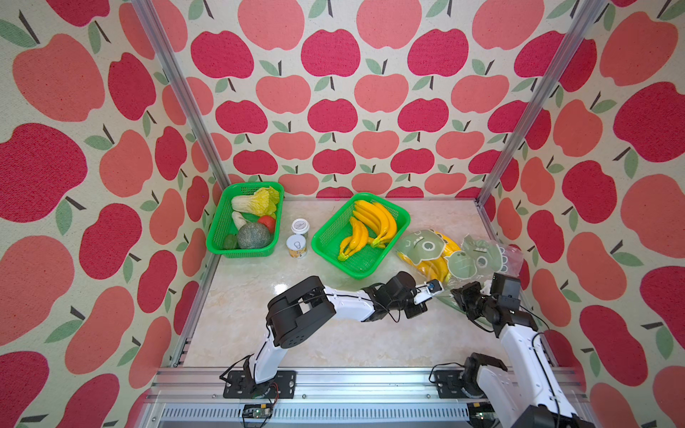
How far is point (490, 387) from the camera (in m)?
0.595
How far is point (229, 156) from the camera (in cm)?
110.0
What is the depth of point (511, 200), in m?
1.056
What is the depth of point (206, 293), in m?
0.943
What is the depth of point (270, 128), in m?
1.005
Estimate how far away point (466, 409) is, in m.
0.722
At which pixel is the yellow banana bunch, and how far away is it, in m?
(378, 218), 1.043 m
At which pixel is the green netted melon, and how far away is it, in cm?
(250, 234), 96.1 cm
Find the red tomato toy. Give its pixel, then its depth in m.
(268, 220), 1.057 m
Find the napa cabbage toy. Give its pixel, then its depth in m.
(263, 202), 1.086 m
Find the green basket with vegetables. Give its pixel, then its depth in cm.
(245, 219), 111.5 cm
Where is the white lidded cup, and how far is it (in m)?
(299, 225), 1.047 m
